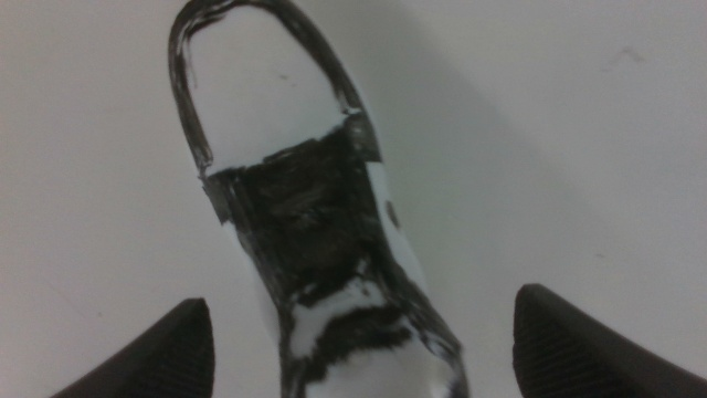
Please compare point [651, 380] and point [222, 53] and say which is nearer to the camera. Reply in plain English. Point [651, 380] sits closer.
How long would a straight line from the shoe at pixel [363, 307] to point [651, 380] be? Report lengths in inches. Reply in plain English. Roughly 2.4 in.
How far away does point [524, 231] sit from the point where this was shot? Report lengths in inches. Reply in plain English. The camera is 7.1 in from point [524, 231].
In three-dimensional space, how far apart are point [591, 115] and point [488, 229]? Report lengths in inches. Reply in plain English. Straight line: 2.1 in.
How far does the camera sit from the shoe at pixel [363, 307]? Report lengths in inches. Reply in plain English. The shoe at pixel [363, 307] sits about 4.6 in away.
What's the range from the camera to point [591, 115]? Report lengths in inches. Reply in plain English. Roughly 6.9 in from the viewpoint.
